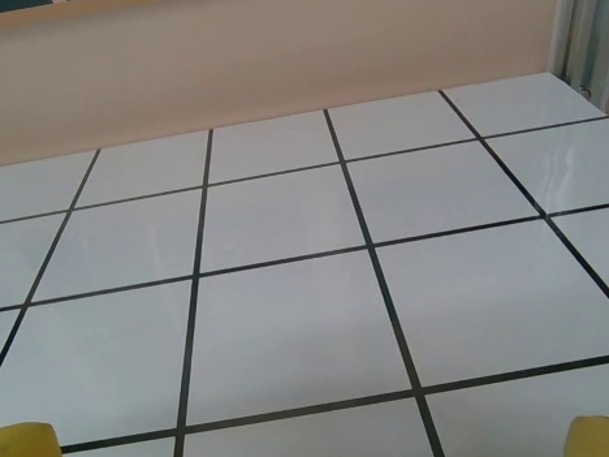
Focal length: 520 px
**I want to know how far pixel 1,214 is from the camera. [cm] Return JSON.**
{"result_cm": 38.2}

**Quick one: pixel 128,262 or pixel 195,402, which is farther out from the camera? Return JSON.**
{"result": "pixel 128,262"}

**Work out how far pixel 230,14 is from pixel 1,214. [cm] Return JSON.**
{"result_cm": 24.2}

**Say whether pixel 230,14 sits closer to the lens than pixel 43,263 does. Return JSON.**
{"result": false}

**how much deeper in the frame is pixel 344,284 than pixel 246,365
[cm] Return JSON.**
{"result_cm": 3.6}

